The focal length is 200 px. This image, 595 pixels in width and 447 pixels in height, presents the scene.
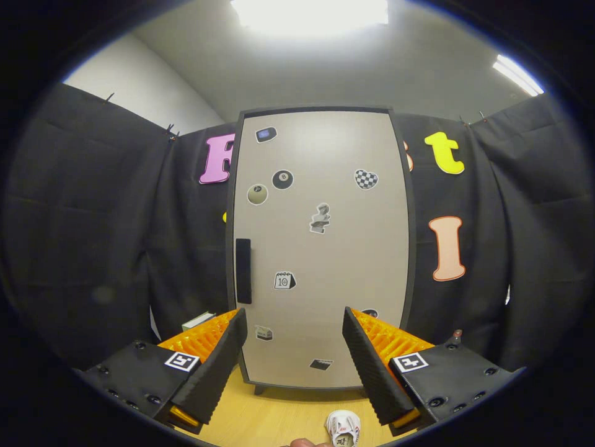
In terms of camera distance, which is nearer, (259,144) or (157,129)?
(259,144)

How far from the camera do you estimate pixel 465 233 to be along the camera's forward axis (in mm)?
718

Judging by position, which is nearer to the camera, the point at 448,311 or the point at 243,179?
the point at 243,179

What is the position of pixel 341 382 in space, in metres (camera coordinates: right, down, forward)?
(0.114, 0.471, 0.360)

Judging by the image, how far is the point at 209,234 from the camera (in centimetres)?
86.9

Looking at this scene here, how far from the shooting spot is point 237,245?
0.389m

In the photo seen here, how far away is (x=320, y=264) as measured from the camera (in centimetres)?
38.1

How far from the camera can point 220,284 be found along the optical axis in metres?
0.818

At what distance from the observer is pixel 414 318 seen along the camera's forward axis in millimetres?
764

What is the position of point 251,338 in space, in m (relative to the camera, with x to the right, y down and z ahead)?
(-0.107, 0.300, 0.386)

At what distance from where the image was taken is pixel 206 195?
91.1 centimetres

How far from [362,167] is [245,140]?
27.9cm

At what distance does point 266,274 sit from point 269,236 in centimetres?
8.7

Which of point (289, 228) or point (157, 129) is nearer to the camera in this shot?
point (289, 228)

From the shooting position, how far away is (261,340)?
382 millimetres

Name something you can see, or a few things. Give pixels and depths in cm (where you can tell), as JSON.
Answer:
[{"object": "small shoe", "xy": [343, 428]}, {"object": "cabinet door", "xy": [326, 248], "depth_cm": 38.3}]

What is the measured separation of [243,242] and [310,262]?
0.137 m

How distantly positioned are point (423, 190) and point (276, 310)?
0.889m
